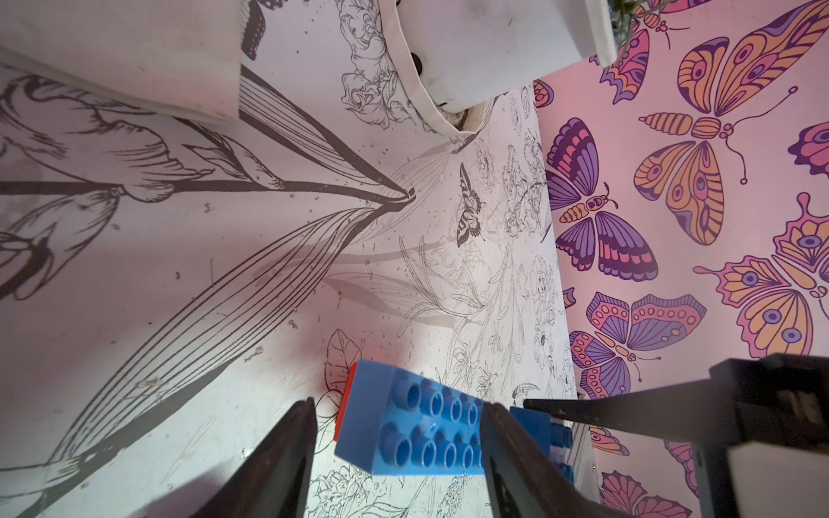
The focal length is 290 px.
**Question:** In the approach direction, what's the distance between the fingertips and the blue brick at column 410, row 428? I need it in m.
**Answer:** 0.005 m

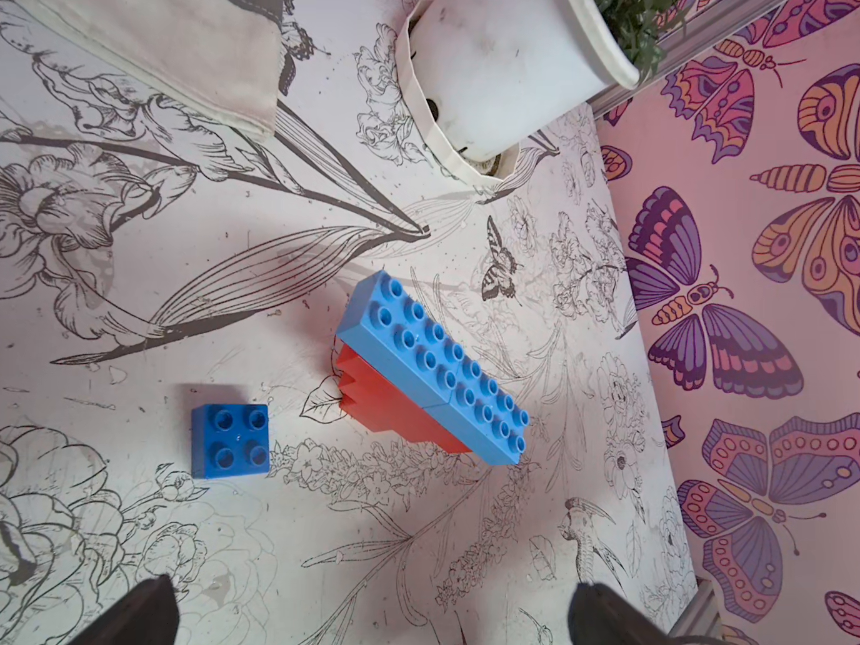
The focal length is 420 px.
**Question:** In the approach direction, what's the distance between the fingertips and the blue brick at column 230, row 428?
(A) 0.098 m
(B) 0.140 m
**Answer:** (A)

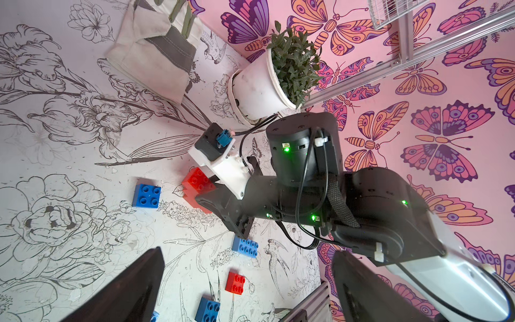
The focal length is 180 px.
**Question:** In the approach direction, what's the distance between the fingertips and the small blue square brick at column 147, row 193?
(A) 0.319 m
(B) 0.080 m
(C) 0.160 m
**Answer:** (C)

